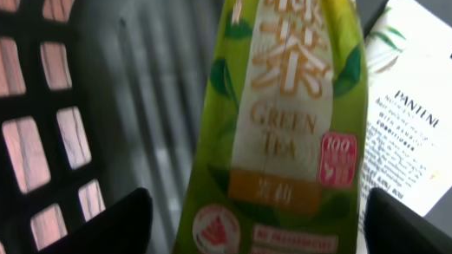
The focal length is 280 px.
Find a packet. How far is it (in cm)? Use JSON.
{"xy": [271, 209], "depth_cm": 8.0}
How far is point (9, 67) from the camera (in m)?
0.103
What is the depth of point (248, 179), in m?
0.081
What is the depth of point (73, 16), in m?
0.129
